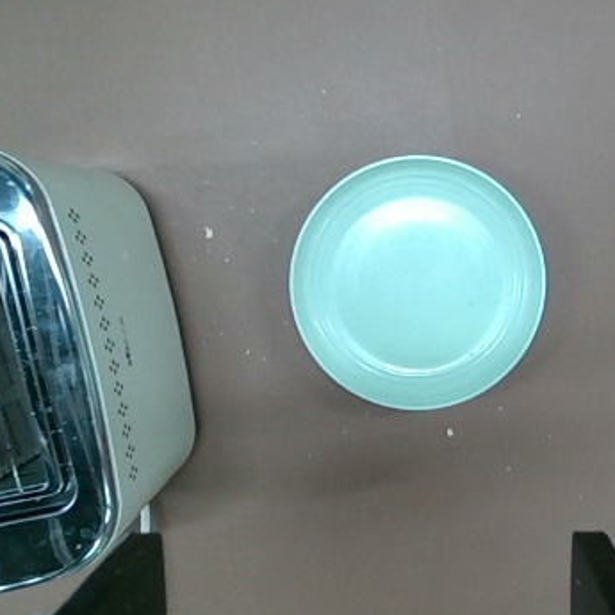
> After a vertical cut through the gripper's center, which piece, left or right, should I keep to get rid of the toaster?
Right.
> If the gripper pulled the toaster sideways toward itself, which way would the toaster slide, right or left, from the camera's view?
Right.
